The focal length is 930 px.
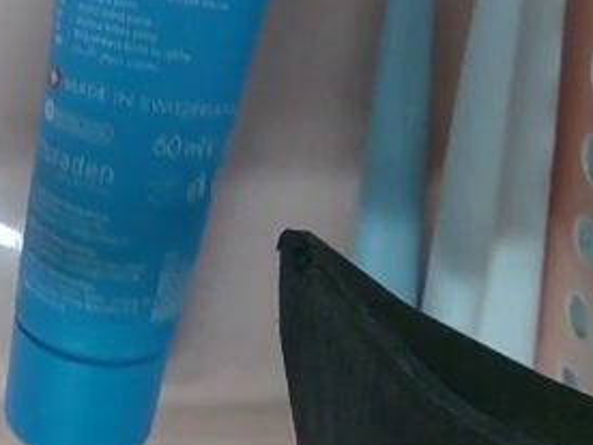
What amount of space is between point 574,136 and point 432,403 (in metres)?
0.10

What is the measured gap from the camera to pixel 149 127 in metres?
0.14

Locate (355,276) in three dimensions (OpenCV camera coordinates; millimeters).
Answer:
(7, 7, 123)

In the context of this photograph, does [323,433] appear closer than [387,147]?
Yes

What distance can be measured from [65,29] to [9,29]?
25 mm

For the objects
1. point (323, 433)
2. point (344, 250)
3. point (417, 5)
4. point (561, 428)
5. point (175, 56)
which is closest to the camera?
point (561, 428)

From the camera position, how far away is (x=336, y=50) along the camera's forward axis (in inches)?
6.71

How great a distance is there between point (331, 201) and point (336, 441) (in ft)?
0.25

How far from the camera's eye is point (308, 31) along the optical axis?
0.552ft

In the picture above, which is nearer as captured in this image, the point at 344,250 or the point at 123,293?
the point at 123,293

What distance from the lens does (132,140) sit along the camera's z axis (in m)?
0.14

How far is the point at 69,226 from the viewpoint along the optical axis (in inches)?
5.86

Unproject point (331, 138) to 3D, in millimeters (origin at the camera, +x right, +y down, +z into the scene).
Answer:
(6, -16, 177)

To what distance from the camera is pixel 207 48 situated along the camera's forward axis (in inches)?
5.62

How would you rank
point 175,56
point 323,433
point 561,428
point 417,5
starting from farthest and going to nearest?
point 417,5 > point 175,56 > point 323,433 > point 561,428

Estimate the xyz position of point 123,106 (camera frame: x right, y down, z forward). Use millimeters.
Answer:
(-27, -18, 142)

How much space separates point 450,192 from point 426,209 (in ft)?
0.04

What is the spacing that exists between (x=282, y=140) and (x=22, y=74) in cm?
5.0

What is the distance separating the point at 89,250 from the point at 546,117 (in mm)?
80

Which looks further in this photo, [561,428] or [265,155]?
[265,155]

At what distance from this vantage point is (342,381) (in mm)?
110

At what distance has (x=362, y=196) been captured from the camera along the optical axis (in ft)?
0.59

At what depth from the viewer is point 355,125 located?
0.18 m
